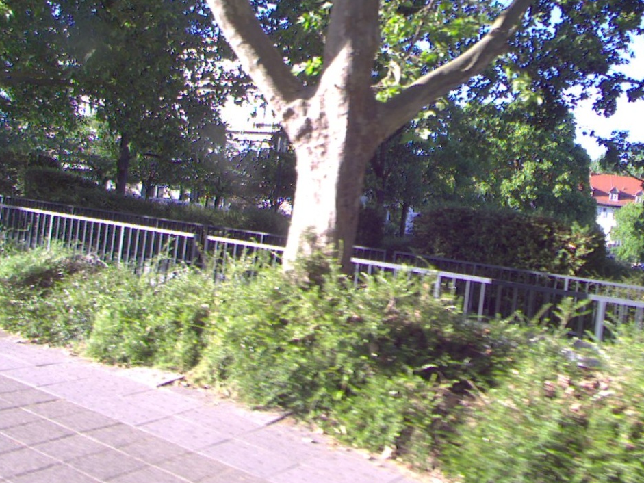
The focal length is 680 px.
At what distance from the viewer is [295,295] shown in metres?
5.20

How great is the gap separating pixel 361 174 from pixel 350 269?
759 millimetres

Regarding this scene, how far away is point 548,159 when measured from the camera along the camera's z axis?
4762 centimetres

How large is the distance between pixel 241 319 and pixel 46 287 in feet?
9.91

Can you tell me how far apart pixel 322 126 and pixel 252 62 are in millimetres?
755

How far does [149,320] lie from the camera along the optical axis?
5563 mm

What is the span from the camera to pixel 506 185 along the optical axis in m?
47.3

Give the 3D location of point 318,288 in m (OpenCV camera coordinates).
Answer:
(-0.02, 0.35, 5.33)

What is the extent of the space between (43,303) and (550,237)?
300 inches

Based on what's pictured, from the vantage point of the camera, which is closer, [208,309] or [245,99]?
[208,309]

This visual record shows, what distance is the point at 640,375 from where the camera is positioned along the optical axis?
382 centimetres

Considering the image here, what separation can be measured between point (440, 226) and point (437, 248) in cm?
38

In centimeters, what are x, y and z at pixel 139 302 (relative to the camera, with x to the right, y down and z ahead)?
(-161, 52, 617)

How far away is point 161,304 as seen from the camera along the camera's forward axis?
5794mm

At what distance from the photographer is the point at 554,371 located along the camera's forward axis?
446cm

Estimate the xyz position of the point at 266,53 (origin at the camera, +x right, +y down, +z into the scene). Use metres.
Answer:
(-0.44, -1.47, 5.56)

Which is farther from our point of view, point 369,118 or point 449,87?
point 449,87

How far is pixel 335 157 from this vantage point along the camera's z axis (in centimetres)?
543

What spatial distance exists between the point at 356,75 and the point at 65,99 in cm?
2727

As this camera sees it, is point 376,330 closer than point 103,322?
Yes

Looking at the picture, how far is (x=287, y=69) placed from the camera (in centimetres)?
566

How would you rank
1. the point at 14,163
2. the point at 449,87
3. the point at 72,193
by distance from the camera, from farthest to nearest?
the point at 14,163
the point at 72,193
the point at 449,87

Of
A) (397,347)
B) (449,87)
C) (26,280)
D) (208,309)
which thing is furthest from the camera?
(26,280)
